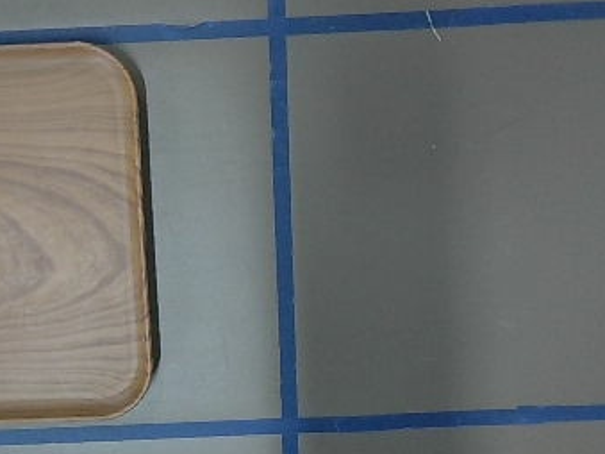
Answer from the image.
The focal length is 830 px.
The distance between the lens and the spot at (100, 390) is 49.5 centimetres.
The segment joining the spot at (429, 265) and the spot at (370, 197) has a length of 5.4 centimetres.
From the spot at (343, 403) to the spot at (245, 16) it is 23.7 centimetres.
